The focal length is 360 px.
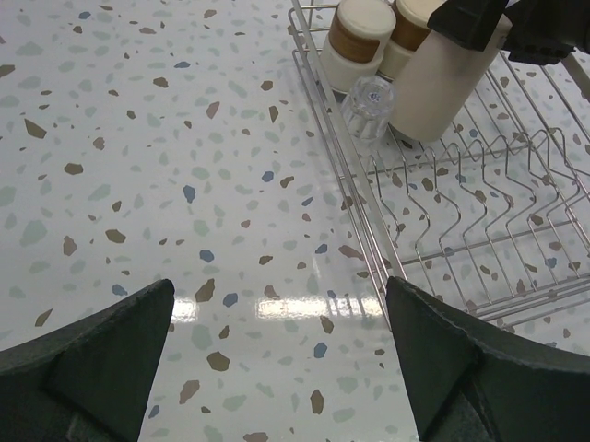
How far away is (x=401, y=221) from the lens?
419mm

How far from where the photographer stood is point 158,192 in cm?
38.3

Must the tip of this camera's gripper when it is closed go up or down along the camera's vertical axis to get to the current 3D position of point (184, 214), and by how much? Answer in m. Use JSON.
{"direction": "up", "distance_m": 0.035}

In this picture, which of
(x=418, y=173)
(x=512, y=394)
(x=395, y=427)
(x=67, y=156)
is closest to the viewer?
(x=512, y=394)

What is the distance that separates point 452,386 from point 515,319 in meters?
0.372

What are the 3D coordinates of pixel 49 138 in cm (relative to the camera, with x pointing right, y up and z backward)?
(-27.4, 9.3, -38.7)

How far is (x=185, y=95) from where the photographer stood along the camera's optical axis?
43.8 centimetres

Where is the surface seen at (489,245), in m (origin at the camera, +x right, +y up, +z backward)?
(0.226, -0.026, -0.426)

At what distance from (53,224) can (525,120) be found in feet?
2.019

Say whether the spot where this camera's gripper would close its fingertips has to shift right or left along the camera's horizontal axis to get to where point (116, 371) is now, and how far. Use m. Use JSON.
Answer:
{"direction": "left", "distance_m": 0.043}

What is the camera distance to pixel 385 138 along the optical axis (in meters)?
0.462

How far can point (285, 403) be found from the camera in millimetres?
325

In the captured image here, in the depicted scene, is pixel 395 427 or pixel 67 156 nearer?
pixel 395 427

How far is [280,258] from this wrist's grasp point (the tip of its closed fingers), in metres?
0.230

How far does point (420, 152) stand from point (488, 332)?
1.343 ft

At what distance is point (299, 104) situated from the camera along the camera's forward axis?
18.13 inches

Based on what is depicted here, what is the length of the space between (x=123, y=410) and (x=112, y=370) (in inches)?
0.60

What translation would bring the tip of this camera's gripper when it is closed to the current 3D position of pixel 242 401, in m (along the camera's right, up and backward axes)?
(-0.044, -0.135, -0.172)

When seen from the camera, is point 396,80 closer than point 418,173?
Yes

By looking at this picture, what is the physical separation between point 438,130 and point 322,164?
134 mm

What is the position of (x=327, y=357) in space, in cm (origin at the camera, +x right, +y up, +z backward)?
(2.6, -12.9, -34.6)

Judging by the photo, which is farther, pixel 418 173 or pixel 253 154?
pixel 418 173

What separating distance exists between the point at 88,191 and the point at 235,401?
0.258 metres

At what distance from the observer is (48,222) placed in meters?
0.352

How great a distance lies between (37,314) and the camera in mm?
320

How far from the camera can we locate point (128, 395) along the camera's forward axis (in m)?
0.106

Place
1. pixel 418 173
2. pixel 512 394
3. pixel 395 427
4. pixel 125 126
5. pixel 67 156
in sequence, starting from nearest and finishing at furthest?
1. pixel 512 394
2. pixel 395 427
3. pixel 67 156
4. pixel 125 126
5. pixel 418 173
